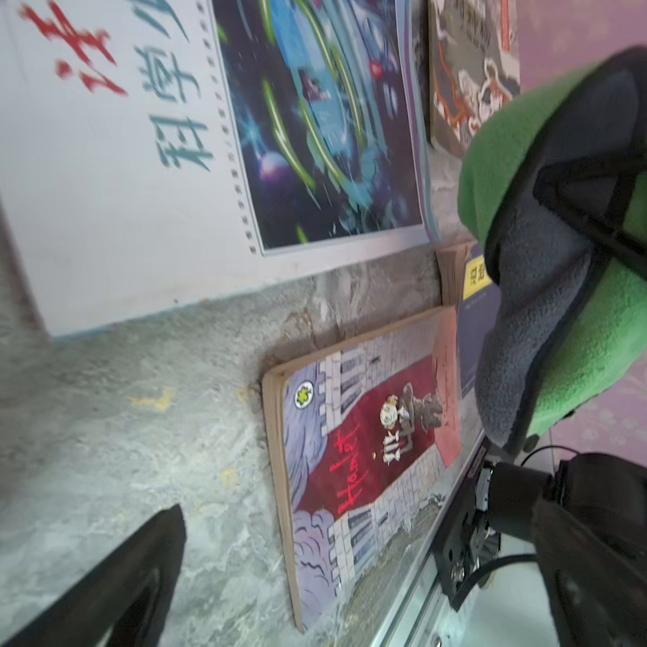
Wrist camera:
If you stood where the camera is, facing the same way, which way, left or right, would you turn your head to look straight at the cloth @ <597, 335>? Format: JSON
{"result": "right"}

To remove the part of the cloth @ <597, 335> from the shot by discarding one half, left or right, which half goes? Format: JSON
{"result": "right"}

